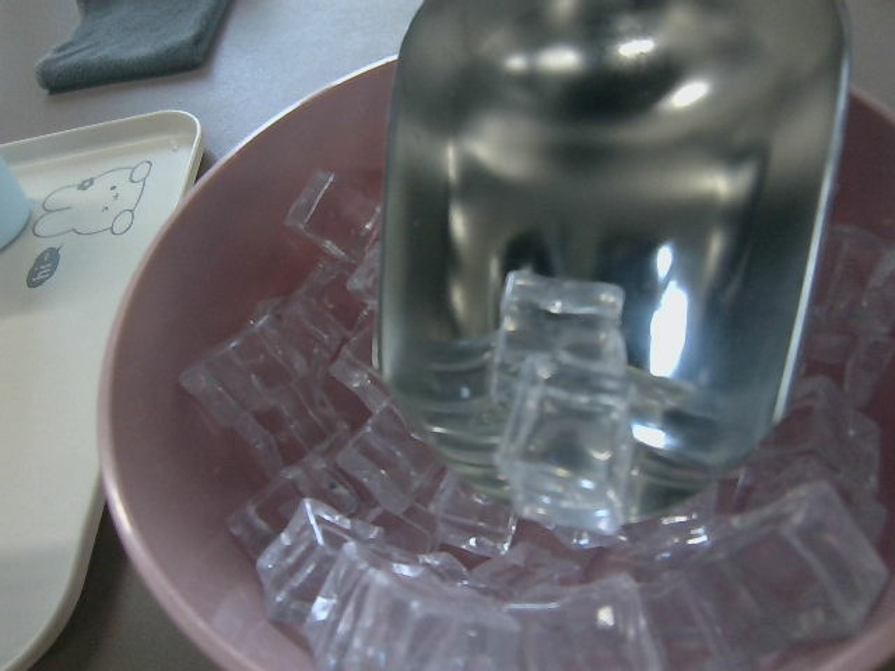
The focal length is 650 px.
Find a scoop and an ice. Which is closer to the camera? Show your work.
Scoop: at (645, 147), depth ≈ 15.4 cm
Ice: at (592, 642), depth ≈ 11.9 cm
Comparison: 11.9 < 15.4
Closer: ice
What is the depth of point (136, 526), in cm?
13.6
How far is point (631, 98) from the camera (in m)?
0.155
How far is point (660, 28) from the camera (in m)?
0.148
